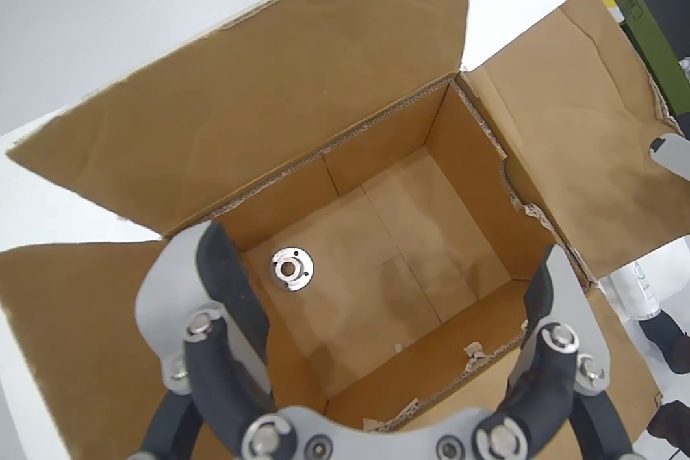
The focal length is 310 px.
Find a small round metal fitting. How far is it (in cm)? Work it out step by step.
Pixel: (293, 269)
Edges: (278, 250), (307, 284)
Size in pixels = sqrt((307 - 278)**2 + (284 - 250)**2) = 45 px
Physical size ~ 6.0 cm
Distance from the camera = focal length * physical size / size in pixels = 310 * 6.0 / 45 = 41.3 cm
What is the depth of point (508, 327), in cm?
29.7
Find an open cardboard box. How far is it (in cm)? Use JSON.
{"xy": [275, 68], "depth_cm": 19.6}
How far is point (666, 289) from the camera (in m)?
0.449
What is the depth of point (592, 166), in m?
0.272
